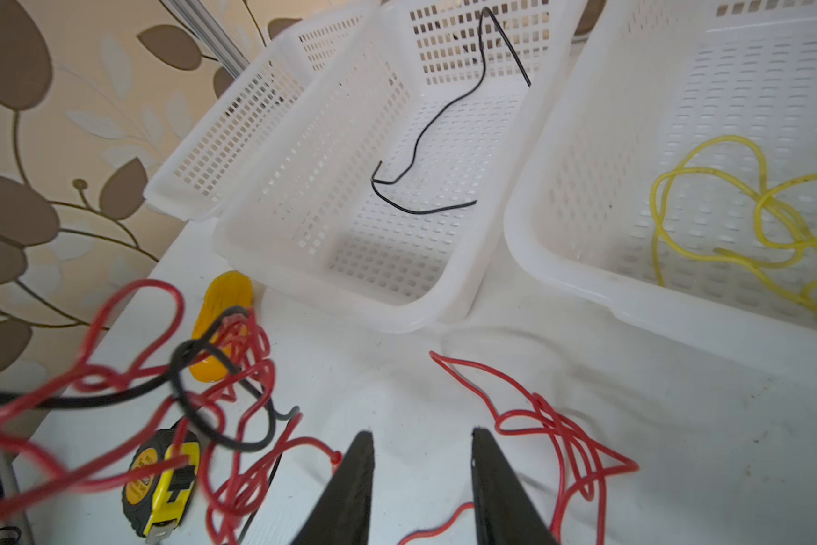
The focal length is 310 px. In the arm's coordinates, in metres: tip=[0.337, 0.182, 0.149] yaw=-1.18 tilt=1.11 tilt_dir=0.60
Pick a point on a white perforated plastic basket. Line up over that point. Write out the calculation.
White perforated plastic basket: at (689, 70)
Where the gripper would land: (504, 474)
Gap right in the picture ≈ 0.211 m
Gap up in the picture ≈ 0.276 m
Picture right, in the arm's axes = (cos(yaw), sin(yaw)) = (cos(-1.18), sin(-1.18)) = (0.381, -0.925)
Picture up, in the arm's axes = (-sin(yaw), cos(yaw)) = (0.925, 0.381)
Move = gap right × picture right + gap up × picture up = 0.211 × (0.381, -0.925) + 0.276 × (0.925, 0.381) = (0.336, -0.090) m
New position = tip + move = (0.337, 0.182) + (0.336, -0.090) = (0.673, 0.092) m
Length of the move = √(0.336² + (-0.090)²) = 0.348 m
Lined up already (within 0.02 m)? 0.348 ≥ 0.02, so no
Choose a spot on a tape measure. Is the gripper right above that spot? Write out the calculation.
Tape measure: at (156, 495)
Where the gripper would land: (504, 474)
Gap right in the picture ≈ -0.293 m
Gap up in the picture ≈ -0.007 m
Picture right, in the arm's axes = (cos(yaw), sin(yaw)) = (cos(-1.18), sin(-1.18)) = (0.381, -0.925)
Picture up, in the arm's axes = (-sin(yaw), cos(yaw)) = (0.925, 0.381)
Move = gap right × picture right + gap up × picture up = -0.293 × (0.381, -0.925) + (-0.007) × (0.925, 0.381) = (-0.118, 0.268) m
New position = tip + move = (0.337, 0.182) + (-0.118, 0.268) = (0.219, 0.450) m
Length of the move = √((-0.118)² + 0.268²) = 0.293 m
Lined up (within 0.02 m)? 0.293 ≥ 0.02, so no
